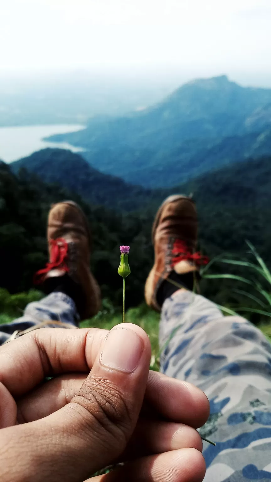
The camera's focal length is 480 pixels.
Operator: How far is the black sock at 173,287 from me, looking through this camera? Give it in millimetres. Use a full sentence.
Robot: Relative to the camera, the black sock at 173,287 sits at a depth of 941 mm.
Operator: How far is the boot sole at 92,276 from me, looking through this camera? Give it in millimetres. Use a full sentence.
Robot: Relative to the camera, the boot sole at 92,276 sits at a depth of 1024 mm.
Operator: How far is the brown leather boot at 71,253 from me, looking through this camera? Give it in millimetres. Use a full sentence.
Robot: Relative to the camera, the brown leather boot at 71,253 sits at a depth of 1017 mm.
